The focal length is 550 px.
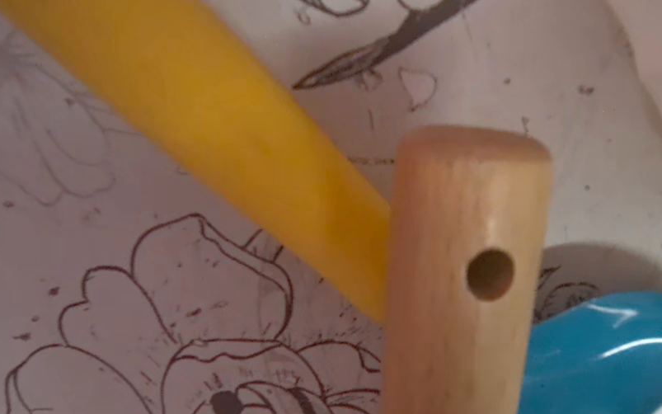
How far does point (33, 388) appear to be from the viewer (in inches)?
5.18

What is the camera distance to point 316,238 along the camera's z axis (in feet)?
0.339

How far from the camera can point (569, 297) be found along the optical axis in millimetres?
111

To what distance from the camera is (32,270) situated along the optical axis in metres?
0.130

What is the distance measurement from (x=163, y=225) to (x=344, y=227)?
0.140 ft

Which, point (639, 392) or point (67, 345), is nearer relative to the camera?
point (639, 392)

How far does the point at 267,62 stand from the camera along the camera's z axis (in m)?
0.119

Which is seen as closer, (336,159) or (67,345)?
(336,159)

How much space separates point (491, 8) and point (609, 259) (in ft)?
0.173

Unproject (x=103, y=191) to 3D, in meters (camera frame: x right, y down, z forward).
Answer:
(-0.045, -0.002, 0.126)

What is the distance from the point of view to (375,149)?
116 millimetres

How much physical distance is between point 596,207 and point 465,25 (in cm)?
4.3

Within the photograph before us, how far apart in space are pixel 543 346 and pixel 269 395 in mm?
61

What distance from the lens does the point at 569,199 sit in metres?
0.110

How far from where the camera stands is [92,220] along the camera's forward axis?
5.00 inches

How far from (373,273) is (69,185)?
6.6 centimetres

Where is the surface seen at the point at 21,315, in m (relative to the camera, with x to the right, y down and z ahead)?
(-0.065, 0.023, 0.131)

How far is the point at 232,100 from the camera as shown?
0.102m

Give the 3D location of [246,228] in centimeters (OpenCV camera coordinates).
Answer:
(-1.7, 0.5, 12.2)

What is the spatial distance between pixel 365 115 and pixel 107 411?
0.274ft
